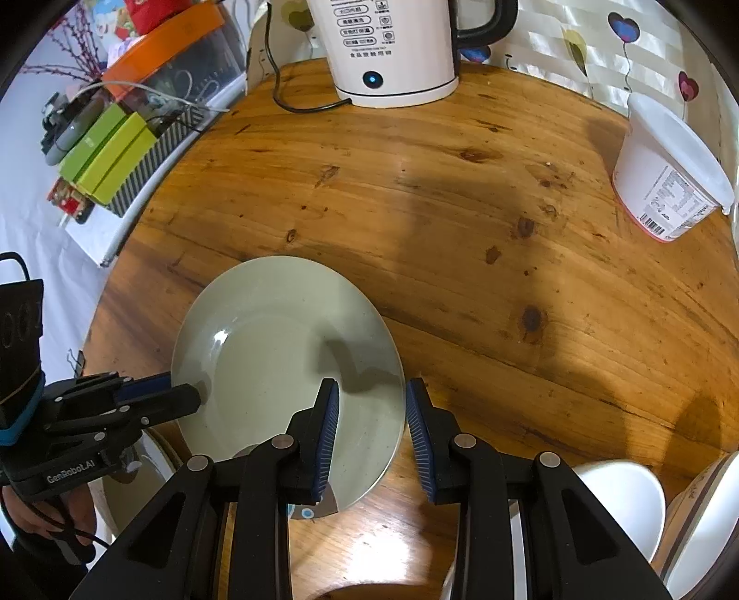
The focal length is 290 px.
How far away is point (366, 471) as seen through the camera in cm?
12.4

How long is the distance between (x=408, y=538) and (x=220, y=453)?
123mm

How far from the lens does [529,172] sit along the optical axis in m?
0.182

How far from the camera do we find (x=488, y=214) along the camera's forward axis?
177 mm

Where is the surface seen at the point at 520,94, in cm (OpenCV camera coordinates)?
(17.6, -25.4, 21.9)

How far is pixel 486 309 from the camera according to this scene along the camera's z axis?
6.20 inches

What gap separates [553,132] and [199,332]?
0.350 meters

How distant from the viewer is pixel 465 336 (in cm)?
15.5

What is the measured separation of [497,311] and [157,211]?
382mm

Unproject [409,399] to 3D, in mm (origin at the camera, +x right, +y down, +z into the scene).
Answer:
(17, 36, 114)

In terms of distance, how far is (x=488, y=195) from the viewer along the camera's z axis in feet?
0.595

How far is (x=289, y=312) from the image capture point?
0.505 ft

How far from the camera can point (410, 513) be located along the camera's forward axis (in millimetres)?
129

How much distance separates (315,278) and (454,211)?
0.108 m

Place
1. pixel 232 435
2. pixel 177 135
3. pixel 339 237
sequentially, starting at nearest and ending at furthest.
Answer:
pixel 232 435 < pixel 339 237 < pixel 177 135

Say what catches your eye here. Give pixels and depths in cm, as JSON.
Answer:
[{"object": "table", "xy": [462, 208], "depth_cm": 18.2}]

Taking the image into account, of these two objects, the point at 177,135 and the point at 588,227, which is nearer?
the point at 588,227

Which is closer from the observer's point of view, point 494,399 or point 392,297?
point 494,399
